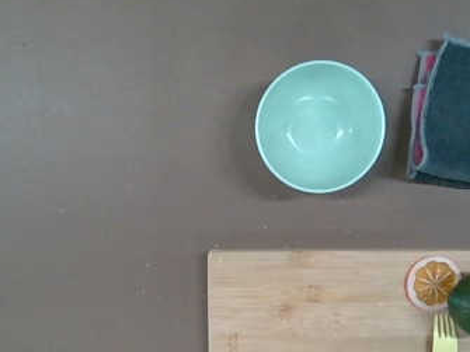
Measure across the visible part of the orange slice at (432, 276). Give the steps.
True size ~ 5.8 cm
Edges: (418, 307), (442, 257)
Size in the image = sqrt((442 - 418)**2 + (307 - 257)**2) = 55 px
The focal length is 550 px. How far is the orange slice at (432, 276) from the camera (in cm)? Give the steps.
Depth = focal length * true size / size in the image = 550 * 5.8 / 55 = 58.0 cm
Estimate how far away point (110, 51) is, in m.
0.543
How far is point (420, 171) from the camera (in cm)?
52.1
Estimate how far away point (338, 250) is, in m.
0.560
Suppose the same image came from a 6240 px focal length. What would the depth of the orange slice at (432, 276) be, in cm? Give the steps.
Depth = focal length * true size / size in the image = 6240 * 5.8 / 55 = 658.0 cm
